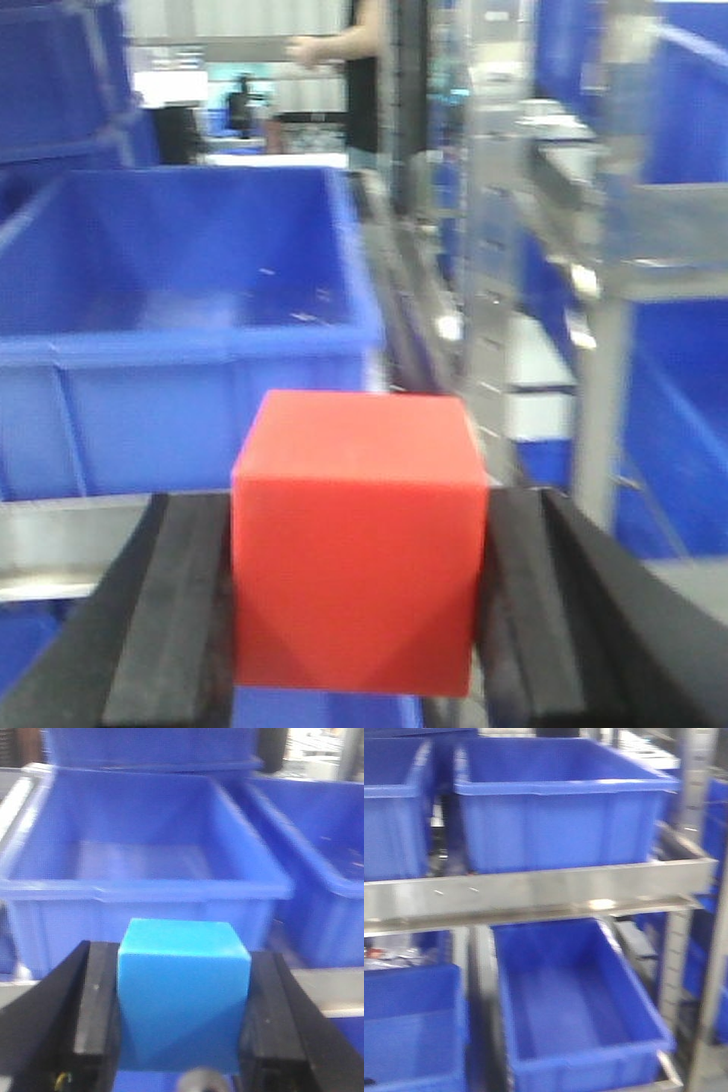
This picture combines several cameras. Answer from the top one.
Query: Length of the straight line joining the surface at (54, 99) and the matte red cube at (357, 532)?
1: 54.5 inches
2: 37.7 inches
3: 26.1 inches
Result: 2: 37.7 inches
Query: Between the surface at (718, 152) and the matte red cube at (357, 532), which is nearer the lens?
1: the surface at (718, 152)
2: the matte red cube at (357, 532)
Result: 2: the matte red cube at (357, 532)
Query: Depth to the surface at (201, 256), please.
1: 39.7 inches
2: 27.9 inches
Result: 1: 39.7 inches
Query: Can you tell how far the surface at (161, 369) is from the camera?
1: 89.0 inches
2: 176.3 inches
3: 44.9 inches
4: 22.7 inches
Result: 4: 22.7 inches
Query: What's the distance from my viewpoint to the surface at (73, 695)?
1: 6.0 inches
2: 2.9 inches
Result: 2: 2.9 inches
